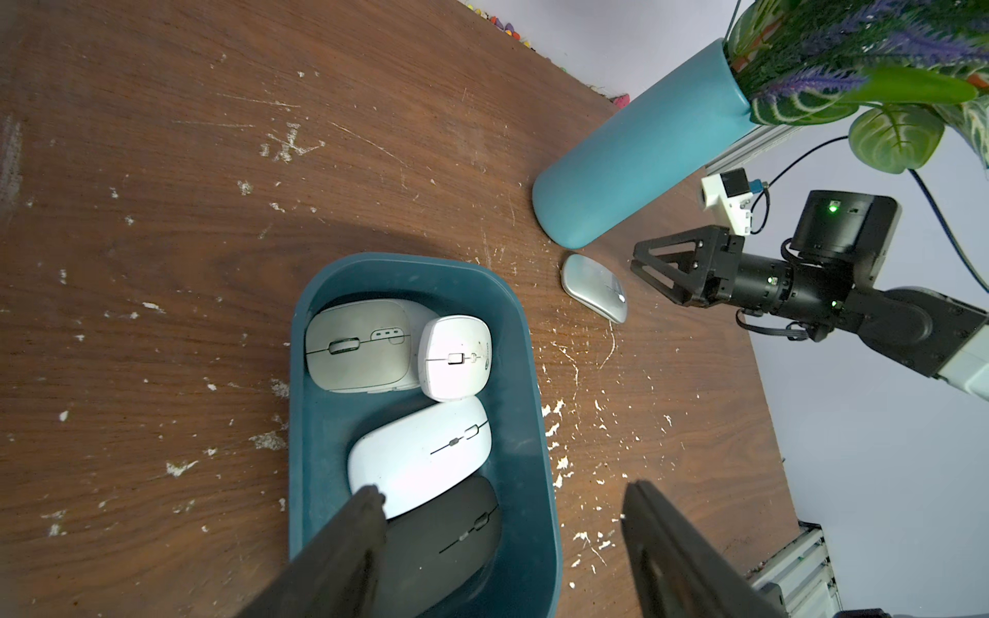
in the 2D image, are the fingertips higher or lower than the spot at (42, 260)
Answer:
lower
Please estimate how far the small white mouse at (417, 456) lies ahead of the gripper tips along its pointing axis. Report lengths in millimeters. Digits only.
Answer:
105
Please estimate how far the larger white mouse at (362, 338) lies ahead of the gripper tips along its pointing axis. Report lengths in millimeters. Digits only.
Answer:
136
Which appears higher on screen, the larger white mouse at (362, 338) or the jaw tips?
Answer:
the larger white mouse at (362, 338)
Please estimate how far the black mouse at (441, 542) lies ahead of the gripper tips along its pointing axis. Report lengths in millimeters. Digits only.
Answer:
80
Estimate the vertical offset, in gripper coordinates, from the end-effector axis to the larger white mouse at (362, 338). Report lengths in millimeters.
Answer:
35 down
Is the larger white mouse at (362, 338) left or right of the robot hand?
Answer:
left
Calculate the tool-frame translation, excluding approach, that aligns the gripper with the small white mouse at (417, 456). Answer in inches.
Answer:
2.2 left / 4.1 down
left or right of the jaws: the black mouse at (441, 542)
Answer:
left
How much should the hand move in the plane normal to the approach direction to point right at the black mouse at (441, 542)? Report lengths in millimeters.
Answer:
39 left / 152 down
